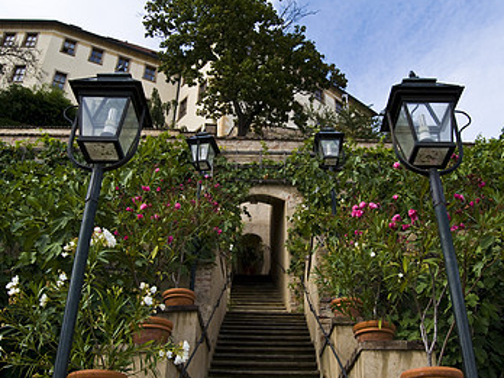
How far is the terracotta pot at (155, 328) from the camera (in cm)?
445.1
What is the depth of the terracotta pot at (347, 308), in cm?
522.3
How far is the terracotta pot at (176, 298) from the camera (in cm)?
565.6
